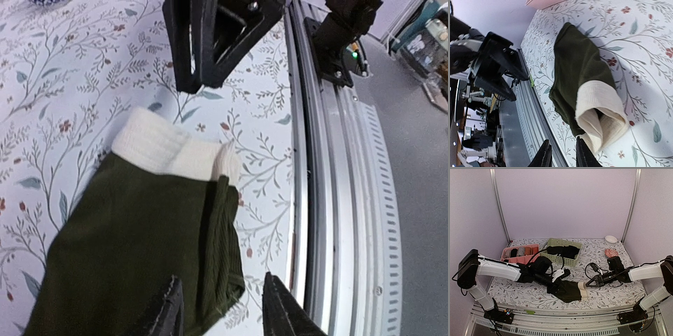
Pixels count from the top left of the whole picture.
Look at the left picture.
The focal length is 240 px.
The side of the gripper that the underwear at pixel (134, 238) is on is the left.
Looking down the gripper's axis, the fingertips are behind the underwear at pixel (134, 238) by 67 millimeters.
